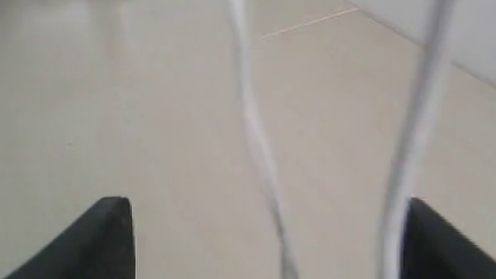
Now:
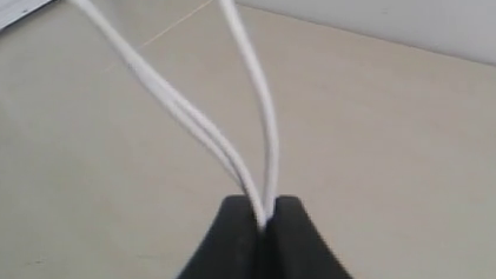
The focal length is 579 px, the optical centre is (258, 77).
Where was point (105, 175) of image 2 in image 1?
[211, 142]
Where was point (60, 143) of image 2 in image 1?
[178, 97]
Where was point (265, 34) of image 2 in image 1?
[399, 61]
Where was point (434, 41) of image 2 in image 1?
out of view
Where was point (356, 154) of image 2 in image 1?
[464, 211]
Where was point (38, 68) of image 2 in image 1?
[175, 24]
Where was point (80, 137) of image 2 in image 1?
[197, 98]
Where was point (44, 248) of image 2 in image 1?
[140, 187]
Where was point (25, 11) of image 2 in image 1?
out of view
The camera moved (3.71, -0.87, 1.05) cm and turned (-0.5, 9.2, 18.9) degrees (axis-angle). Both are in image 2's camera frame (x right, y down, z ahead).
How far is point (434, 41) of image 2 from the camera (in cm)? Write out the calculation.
Match in image 1: out of view, so can't triangulate
Depth ≈ 63.3 cm
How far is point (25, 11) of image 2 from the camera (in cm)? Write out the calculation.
Match in image 1: out of view, so can't triangulate
Depth ≈ 118.4 cm
